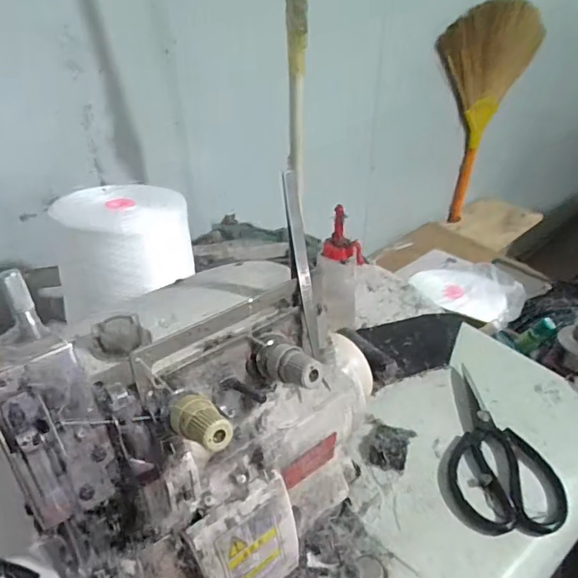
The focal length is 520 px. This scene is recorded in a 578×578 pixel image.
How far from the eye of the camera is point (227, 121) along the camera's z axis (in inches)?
31.76

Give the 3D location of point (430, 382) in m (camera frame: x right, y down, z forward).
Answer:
(0.153, 0.101, 0.562)

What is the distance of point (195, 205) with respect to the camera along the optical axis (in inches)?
33.16

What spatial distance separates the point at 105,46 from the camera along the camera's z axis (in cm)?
66.0

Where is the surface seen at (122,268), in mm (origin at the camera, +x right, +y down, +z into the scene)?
(-155, -19, 492)

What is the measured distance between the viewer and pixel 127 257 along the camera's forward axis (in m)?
0.490

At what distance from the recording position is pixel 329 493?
1.393ft

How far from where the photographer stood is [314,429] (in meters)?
0.378

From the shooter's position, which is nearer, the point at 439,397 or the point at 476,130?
the point at 439,397

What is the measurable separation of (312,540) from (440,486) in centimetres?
12.6

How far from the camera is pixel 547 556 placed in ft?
1.381

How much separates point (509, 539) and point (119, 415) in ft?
1.105

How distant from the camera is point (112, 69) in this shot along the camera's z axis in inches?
26.76

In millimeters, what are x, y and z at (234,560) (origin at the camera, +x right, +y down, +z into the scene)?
(-35, 176, 337)

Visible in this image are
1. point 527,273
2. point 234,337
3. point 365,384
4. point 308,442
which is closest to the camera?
point 234,337

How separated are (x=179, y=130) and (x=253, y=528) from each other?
0.604 m

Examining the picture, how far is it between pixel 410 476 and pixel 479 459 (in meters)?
0.069

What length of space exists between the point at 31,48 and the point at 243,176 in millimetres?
344

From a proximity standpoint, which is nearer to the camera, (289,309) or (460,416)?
(289,309)

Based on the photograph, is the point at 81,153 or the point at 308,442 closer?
the point at 308,442

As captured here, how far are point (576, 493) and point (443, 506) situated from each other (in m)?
0.122

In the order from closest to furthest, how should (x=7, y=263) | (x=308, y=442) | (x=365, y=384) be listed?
(x=308, y=442) → (x=365, y=384) → (x=7, y=263)

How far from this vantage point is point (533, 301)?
0.877 meters
